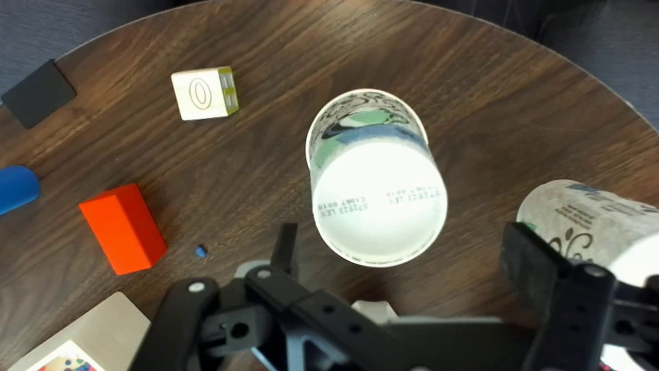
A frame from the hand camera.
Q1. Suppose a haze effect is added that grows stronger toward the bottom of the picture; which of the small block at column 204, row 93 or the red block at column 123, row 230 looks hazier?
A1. the red block

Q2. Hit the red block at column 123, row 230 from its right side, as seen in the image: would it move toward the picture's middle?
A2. no

